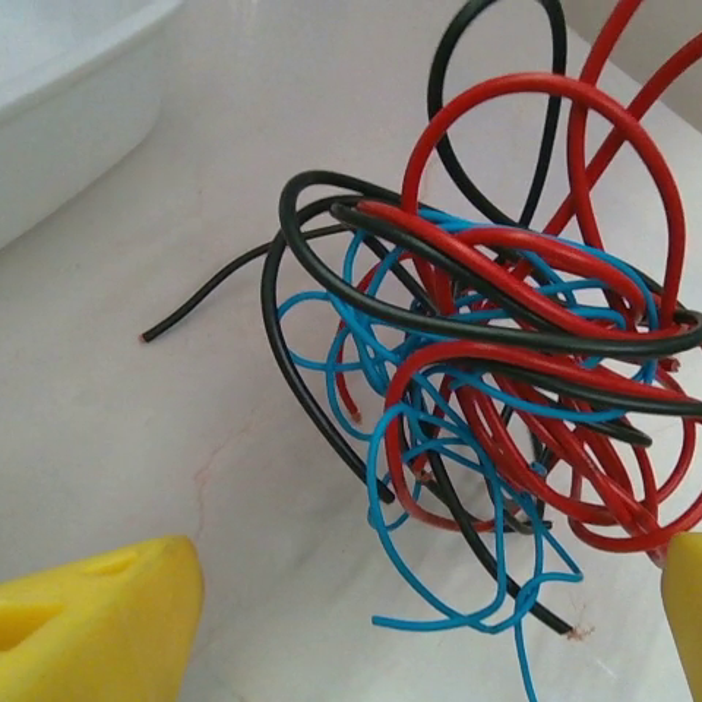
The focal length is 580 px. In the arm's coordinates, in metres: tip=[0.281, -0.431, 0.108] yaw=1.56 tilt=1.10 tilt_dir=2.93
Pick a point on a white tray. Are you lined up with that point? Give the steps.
White tray: pixel (56, 76)
Where the gripper would land, going straight down: (319, 643)
Error right in the image ≈ -0.096 m
Error up in the image ≈ 0.119 m
Image right, in the arm's axes = (cos(yaw), sin(yaw)) = (cos(1.56), sin(1.56)) = (0.011, 1.000)
Image up, in the arm's axes = (-sin(yaw), cos(yaw)) = (-1.000, 0.011)
Move = error right · image right + error up · image up = -0.096 · (0.011, 1.000) + 0.119 · (-1.000, 0.011) = (-0.120, -0.095) m
Target = tip + move = (0.281, -0.431) + (-0.120, -0.095) = (0.161, -0.526) m
Distance to move = √((-0.120)² + (-0.095)²) = 0.153 m
Lined up (within 0.02 m)? 0.153 ≥ 0.02, so no
